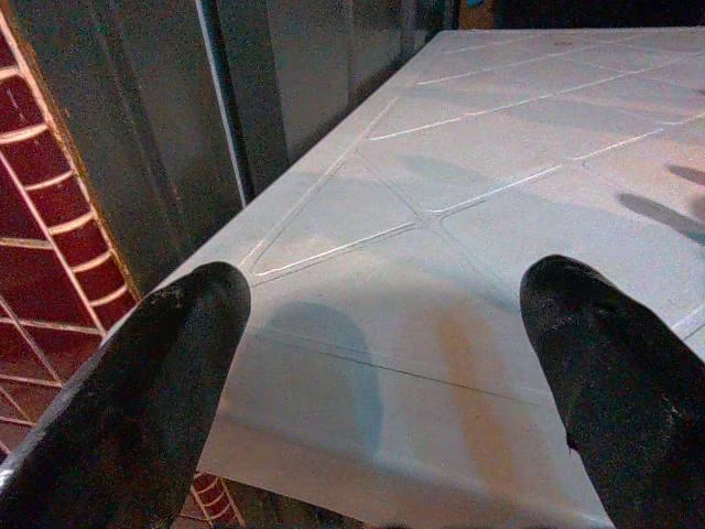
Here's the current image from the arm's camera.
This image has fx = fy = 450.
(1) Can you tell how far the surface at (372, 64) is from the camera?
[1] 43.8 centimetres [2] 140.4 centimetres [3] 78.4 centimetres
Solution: 1
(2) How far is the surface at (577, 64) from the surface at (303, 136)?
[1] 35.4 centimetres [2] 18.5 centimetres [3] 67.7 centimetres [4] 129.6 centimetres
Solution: 1
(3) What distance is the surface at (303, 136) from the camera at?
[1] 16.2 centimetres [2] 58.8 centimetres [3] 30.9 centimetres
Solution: 3
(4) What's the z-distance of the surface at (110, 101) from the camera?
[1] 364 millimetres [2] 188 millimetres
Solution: 2
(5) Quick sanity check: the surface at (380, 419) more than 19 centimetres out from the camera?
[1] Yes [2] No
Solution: 2
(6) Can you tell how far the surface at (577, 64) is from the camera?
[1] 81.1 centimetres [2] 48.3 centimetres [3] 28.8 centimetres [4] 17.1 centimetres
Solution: 2
